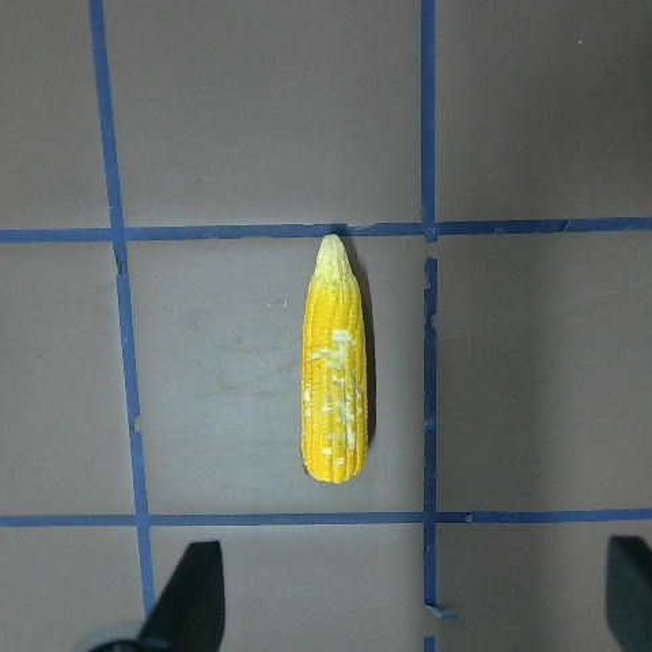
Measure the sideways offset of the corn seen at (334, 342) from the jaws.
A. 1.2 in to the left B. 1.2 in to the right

A

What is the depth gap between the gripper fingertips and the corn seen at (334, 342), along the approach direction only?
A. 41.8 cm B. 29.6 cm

B

